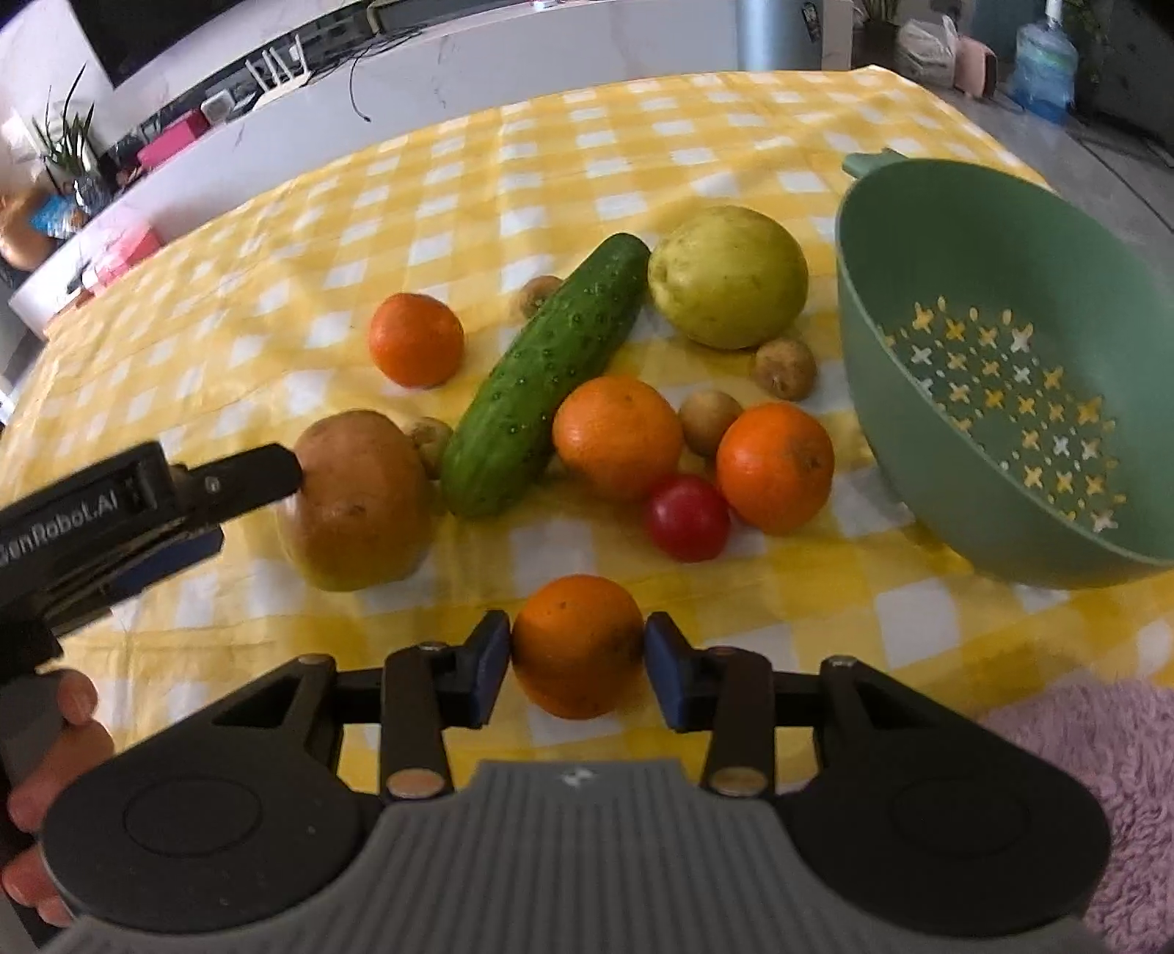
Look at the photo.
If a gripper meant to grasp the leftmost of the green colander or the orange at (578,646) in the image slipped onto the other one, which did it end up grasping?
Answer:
the green colander
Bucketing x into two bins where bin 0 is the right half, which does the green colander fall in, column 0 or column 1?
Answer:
column 0
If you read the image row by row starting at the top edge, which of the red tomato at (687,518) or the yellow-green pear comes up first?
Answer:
the yellow-green pear
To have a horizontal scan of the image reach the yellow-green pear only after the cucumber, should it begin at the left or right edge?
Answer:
left
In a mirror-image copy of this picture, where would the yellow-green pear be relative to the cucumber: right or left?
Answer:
left
